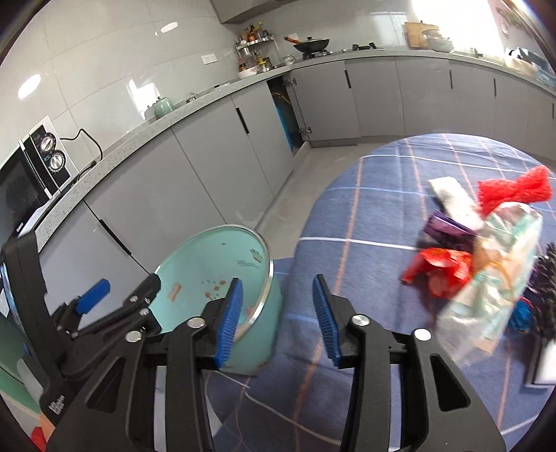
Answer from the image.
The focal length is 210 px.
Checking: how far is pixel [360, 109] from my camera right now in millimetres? 1369mm.
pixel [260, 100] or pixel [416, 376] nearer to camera Pixel [416, 376].
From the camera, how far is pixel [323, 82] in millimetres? 1317mm.
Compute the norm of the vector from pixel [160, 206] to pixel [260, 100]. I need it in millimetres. 835mm.
